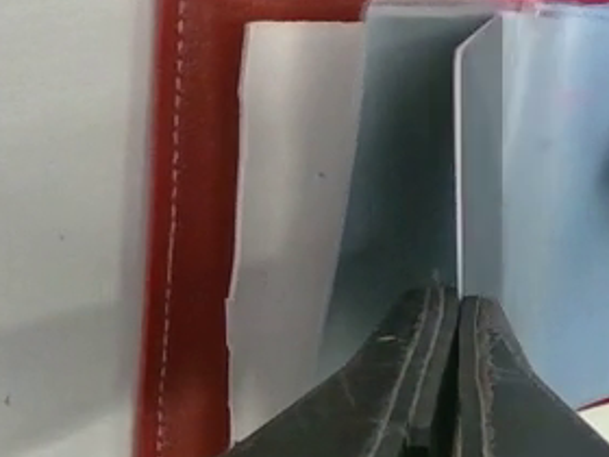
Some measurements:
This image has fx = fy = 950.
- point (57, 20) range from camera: 14.5 cm
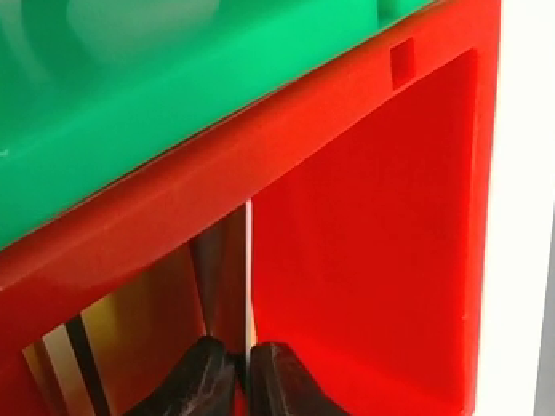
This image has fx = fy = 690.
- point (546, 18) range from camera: 34.6 cm
